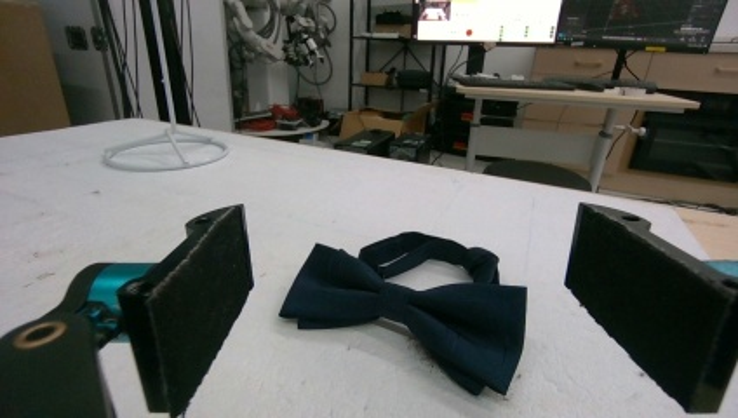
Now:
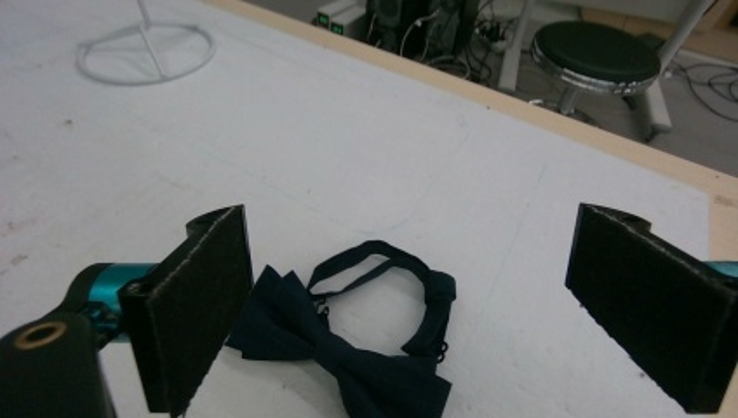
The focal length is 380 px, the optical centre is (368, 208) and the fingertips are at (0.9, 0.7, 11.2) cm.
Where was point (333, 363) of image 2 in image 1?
[402, 301]
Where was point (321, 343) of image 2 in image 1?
[387, 290]
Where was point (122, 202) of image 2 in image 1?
[153, 235]
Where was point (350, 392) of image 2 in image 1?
[424, 324]
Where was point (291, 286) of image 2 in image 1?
[344, 256]
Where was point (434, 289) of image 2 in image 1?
[477, 256]
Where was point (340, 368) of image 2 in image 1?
[410, 305]
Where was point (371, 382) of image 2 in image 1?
[444, 308]
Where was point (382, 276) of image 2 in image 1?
[420, 265]
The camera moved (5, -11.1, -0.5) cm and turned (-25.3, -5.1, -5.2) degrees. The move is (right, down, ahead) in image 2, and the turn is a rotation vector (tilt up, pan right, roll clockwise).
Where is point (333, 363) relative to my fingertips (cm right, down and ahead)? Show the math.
Same point in image 1: (402, 301)
Lens distortion: small
Corrected for the turn = (402, 301) rotated by (25.3, 5.1, 5.2) degrees = (436, 135)
Disparity in y = 135 - 363 = -228 px
Pixels from centre = 135 - 208 = -73 px
Depth = (focal length * move down - pixels from centre * move ahead) / disparity = (380 * (-11.1) - (-73) * (-0.5)) / (-228) = (-4218 - 36.5) / (-228) = -4254.5 / (-228) = 18.7 cm
Right of the camera = (x - centre x) * depth / focal length = (333 - 368) * 18.7 / 380 = -1.7 cm
Down from the camera = (y - centre y) * depth / focal length = (363 - 208) * 18.7 / 380 = 7.6 cm
From the fingertips = (right, down, depth) - fingertips = (-1.7, 7.6, 18.7) - (0.9, 0.7, 11.2) = (-2.6, 6.9, 7.5) cm
Between the fingers? no
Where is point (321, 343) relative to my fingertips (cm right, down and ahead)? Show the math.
Same point in image 1: (387, 290)
Lens distortion: small
Corrected for the turn = (387, 290) rotated by (25.3, 5.1, 5.2) degrees = (422, 123)
Disparity in y = 123 - 343 = -220 px
Pixels from centre = 123 - 208 = -85 px
Depth = (focal length * move down - pixels from centre * move ahead) / disparity = (380 * (-11.1) - (-85) * (-0.5)) / (-220) = (-4218 - 42.5) / (-220) = -4260.5 / (-220) = 19.4 cm
Right of the camera = (x - centre x) * depth / focal length = (321 - 368) * 19.4 / 380 = -2.4 cm
Down from the camera = (y - centre y) * depth / focal length = (343 - 208) * 19.4 / 380 = 6.9 cm
From the fingertips = (right, down, depth) - fingertips = (-2.4, 6.9, 19.4) - (0.9, 0.7, 11.2) = (-3.3, 6.2, 8.2) cm
Between the fingers? no
